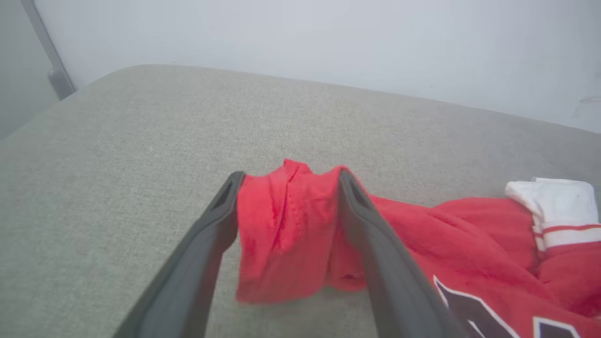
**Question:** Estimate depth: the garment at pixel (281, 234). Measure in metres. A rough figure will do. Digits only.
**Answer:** 0.09

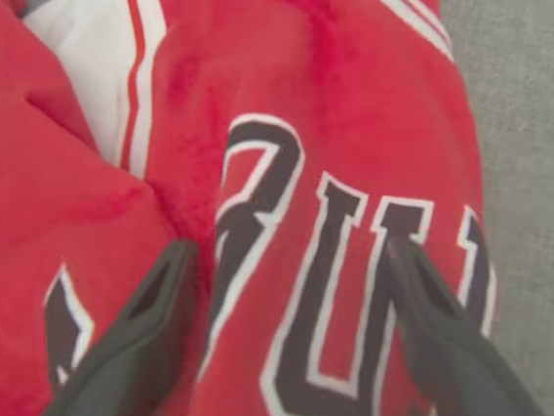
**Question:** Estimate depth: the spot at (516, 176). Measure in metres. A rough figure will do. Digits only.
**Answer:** 0.17

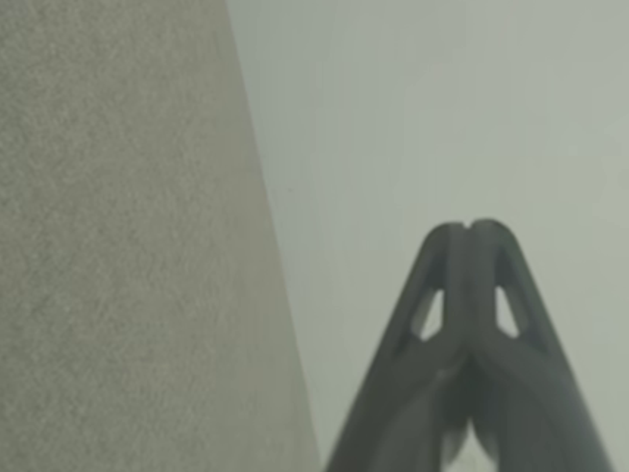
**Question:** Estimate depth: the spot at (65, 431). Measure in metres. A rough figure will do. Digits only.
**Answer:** 0.24

